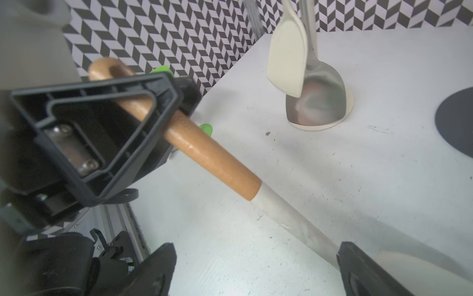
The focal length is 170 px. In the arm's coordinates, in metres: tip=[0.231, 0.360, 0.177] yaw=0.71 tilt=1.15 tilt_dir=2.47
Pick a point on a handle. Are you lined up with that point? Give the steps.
Handle: pixel (206, 149)
Where the gripper would land, going straight down: (296, 271)
Gap right in the picture ≈ -0.014 m
Gap up in the picture ≈ 0.044 m
Picture right, in the arm's axes = (cos(yaw), sin(yaw)) = (cos(0.71), sin(0.71)) = (0.758, 0.652)
Picture up, in the arm's axes = (-sin(yaw), cos(yaw)) = (-0.652, 0.758)
Move = gap right × picture right + gap up × picture up = -0.014 × (0.758, 0.652) + 0.044 × (-0.652, 0.758) = (-0.039, 0.024) m
Goal = tip + move = (0.231, 0.360) + (-0.039, 0.024) = (0.192, 0.384) m
Distance to move = √((-0.039)² + 0.024²) = 0.046 m
Lined up (within 0.02 m)? 0.046 ≥ 0.02, so no
